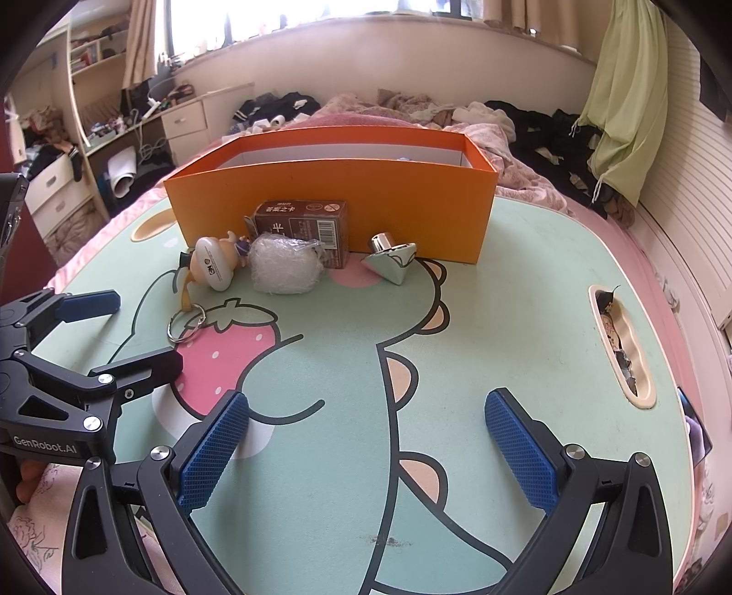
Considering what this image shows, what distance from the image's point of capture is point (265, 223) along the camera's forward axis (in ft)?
0.513

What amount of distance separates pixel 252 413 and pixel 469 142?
255mm

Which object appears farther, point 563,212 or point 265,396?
point 563,212

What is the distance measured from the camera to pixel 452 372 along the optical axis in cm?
12.5

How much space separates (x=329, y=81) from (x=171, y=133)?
91.8cm

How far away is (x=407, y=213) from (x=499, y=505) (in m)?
0.158

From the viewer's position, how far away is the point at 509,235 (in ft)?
0.691

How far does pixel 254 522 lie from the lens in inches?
3.05

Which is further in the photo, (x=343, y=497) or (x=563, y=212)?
(x=563, y=212)

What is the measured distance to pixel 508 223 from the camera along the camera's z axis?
0.225 meters

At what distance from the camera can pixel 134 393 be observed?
8.8 centimetres

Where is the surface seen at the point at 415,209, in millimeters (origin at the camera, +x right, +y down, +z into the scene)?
(29, -60, 157)

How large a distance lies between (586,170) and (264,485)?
4.046ft

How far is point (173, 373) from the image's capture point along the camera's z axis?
0.376 ft

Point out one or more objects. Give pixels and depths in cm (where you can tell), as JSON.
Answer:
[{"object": "orange box", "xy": [416, 202], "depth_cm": 15.3}, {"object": "brown carton", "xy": [304, 227], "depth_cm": 15.6}, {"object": "metal ring", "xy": [184, 327]}, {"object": "toy figure keychain", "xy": [212, 263], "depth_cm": 14.8}, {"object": "green cartoon table", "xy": [502, 329], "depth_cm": 14.2}]

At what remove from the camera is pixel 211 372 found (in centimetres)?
12.5

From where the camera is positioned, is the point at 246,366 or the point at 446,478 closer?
the point at 446,478

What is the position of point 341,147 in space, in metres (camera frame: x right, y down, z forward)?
(-0.023, -0.161, 0.243)
